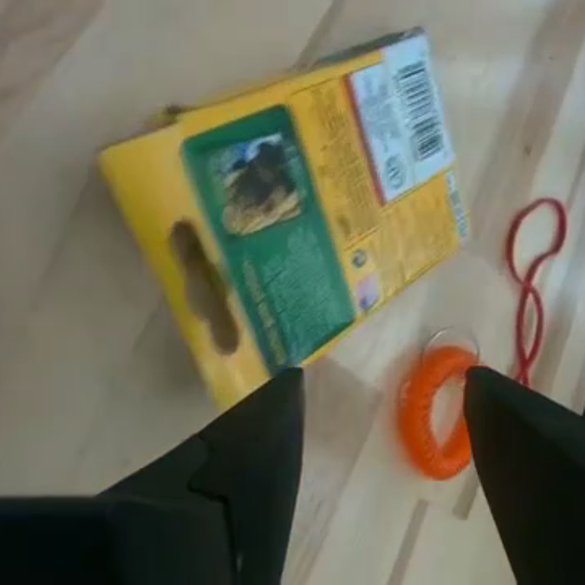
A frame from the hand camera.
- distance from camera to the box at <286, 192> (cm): 13.1
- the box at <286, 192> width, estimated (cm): 6.8
